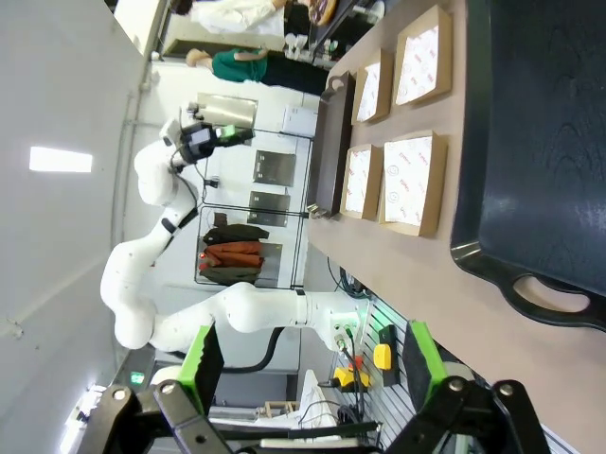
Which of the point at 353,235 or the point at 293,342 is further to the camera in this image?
the point at 293,342

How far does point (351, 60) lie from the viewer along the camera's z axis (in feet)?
2.799

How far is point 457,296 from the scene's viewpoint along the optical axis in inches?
15.10

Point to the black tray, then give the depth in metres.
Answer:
[541,142], 0.263 metres

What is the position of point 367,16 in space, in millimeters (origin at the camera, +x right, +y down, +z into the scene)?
(587, -2013, 2671)

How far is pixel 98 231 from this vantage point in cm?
331.9

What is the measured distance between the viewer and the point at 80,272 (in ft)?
9.416

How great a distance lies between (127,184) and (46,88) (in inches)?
89.83

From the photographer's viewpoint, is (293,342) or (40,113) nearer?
(40,113)

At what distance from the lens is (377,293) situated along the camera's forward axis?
60.2 cm

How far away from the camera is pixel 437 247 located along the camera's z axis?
17.25 inches

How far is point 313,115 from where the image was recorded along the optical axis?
432.8 centimetres

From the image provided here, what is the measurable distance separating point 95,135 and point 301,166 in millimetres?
2588

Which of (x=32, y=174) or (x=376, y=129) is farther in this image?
(x=32, y=174)

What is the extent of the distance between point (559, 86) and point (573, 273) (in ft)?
0.564

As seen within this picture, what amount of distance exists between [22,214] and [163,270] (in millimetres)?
2474

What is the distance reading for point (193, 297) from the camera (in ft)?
13.892

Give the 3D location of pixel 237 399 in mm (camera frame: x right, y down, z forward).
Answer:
(-946, 2329, 4426)
